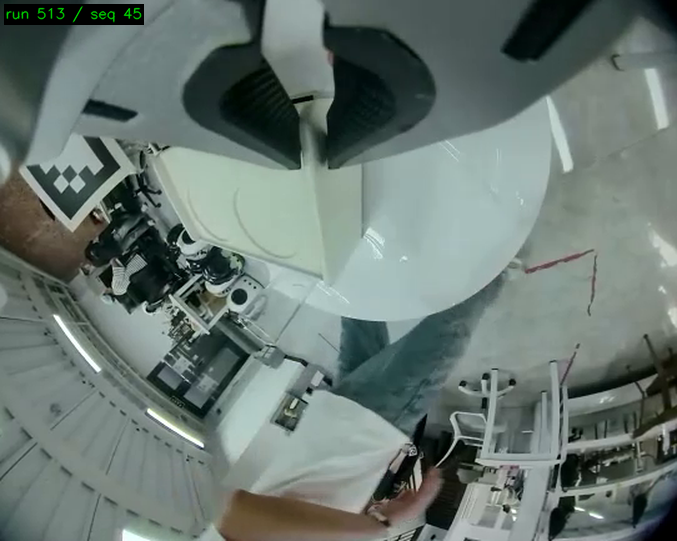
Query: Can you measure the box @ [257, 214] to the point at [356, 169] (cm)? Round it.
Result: 10
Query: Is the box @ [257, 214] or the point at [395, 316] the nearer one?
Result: box @ [257, 214]
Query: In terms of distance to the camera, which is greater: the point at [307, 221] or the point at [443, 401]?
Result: point at [443, 401]
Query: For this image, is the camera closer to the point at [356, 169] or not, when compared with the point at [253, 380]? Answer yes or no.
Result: yes
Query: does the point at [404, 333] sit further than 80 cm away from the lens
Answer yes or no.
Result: yes
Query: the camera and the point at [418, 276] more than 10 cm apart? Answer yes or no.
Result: yes
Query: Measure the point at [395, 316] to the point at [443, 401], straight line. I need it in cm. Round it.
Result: 275
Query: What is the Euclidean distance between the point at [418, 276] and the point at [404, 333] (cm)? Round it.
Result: 144
